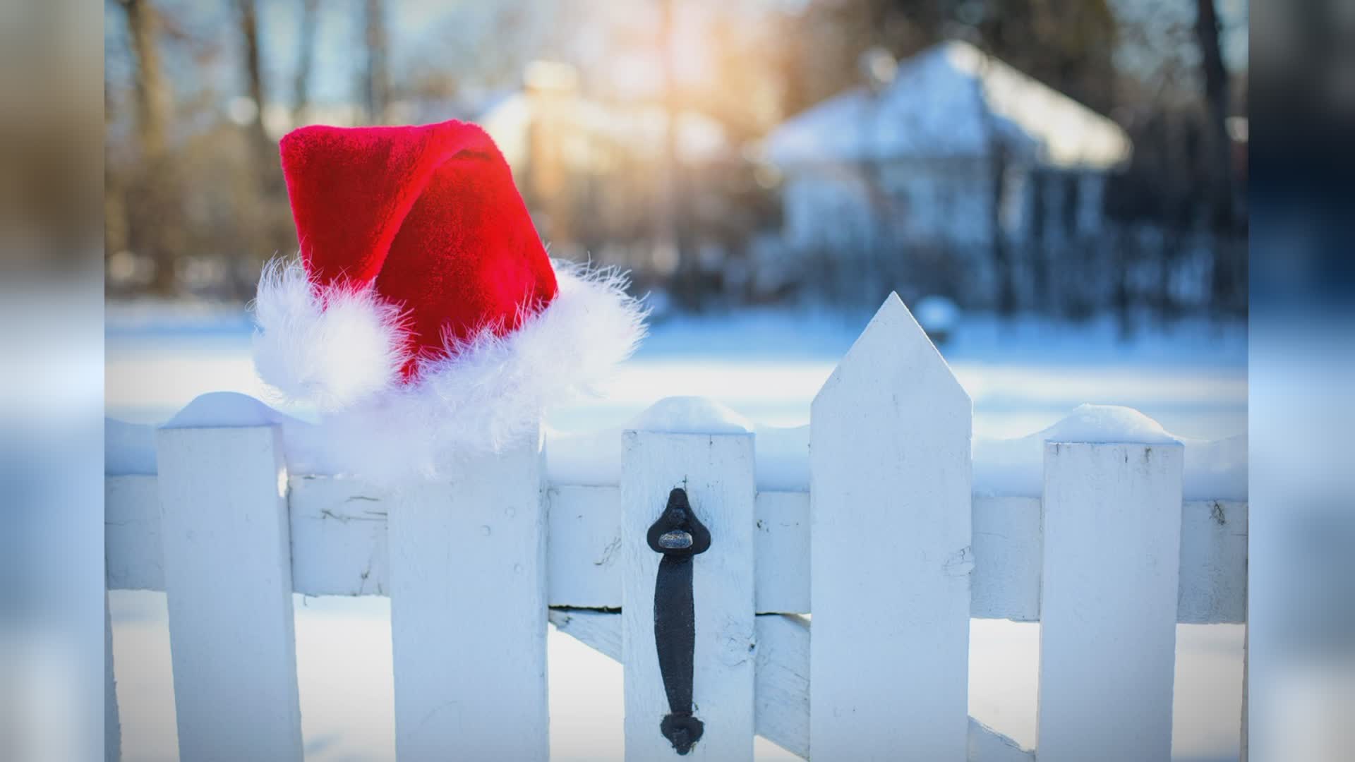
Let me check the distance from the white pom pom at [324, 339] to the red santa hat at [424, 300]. 8.0 centimeters
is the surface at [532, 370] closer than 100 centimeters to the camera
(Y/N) Y
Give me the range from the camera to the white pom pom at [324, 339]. 68.4 centimeters
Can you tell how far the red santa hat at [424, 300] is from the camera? 74.0 centimeters
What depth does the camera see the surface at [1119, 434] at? 72.1 centimeters
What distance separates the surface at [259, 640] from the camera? 78.8 centimeters
